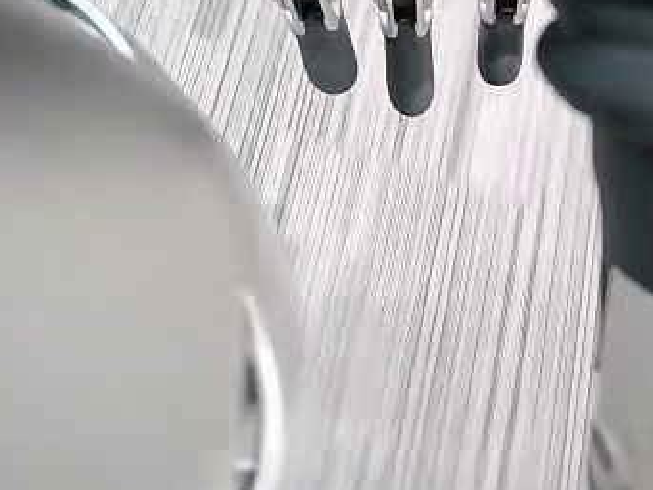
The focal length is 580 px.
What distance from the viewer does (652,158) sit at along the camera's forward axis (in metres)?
0.05

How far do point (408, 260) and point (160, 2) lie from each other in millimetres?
298

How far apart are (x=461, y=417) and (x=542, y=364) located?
0.10 metres

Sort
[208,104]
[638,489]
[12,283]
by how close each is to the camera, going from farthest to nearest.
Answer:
[208,104] → [12,283] → [638,489]

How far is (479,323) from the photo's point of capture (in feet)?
1.75

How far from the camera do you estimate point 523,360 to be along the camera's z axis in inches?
21.41

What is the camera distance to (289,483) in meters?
0.47

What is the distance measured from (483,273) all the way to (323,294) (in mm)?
159

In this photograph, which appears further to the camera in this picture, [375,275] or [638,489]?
[375,275]

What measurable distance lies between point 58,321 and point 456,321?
1.238ft

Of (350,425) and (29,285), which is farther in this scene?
(350,425)

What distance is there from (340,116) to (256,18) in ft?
0.36

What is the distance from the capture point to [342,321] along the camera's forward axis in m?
0.50

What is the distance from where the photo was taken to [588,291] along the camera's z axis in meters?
0.58

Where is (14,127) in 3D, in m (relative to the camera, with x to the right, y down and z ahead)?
(-0.096, -0.038, 0.198)

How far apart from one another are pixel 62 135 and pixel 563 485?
52.3 cm

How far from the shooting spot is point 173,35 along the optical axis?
0.48 m

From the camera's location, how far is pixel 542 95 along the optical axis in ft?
1.94

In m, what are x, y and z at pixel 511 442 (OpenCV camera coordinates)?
(0.172, 0.183, 0.530)

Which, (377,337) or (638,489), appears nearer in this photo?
(638,489)

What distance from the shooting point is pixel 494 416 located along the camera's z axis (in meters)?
0.53

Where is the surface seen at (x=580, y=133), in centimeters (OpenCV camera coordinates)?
(28.5, -12.4, 60.2)

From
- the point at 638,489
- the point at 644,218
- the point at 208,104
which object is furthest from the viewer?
the point at 208,104
